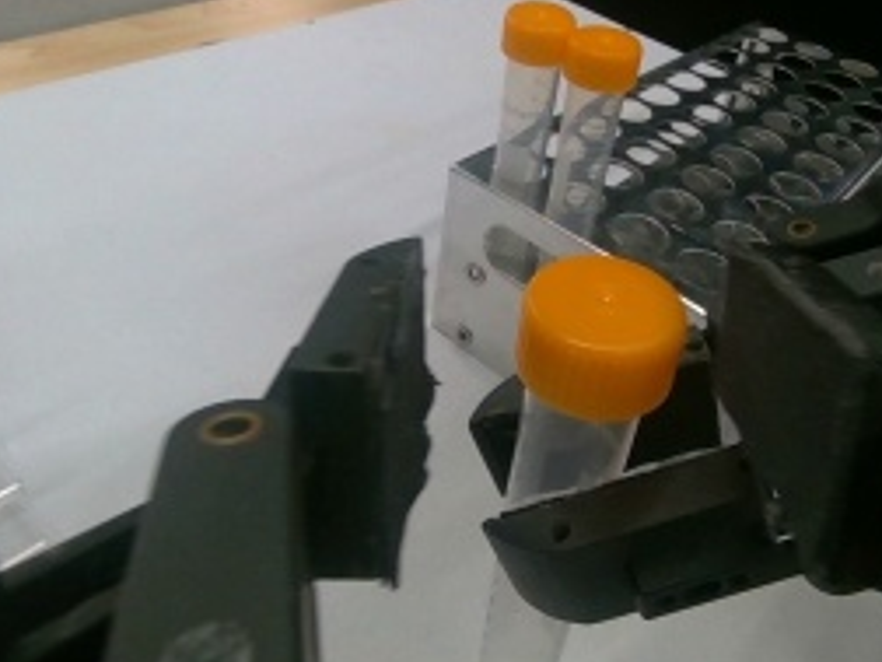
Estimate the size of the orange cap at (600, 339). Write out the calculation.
Actual size ~ 2.3 cm
Endpoints: (587, 419), (614, 256)
Apparent size = sqrt((614 - 587)**2 + (419 - 256)**2) = 165 px
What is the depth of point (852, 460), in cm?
7.0
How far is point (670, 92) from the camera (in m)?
0.316
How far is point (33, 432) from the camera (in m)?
0.235
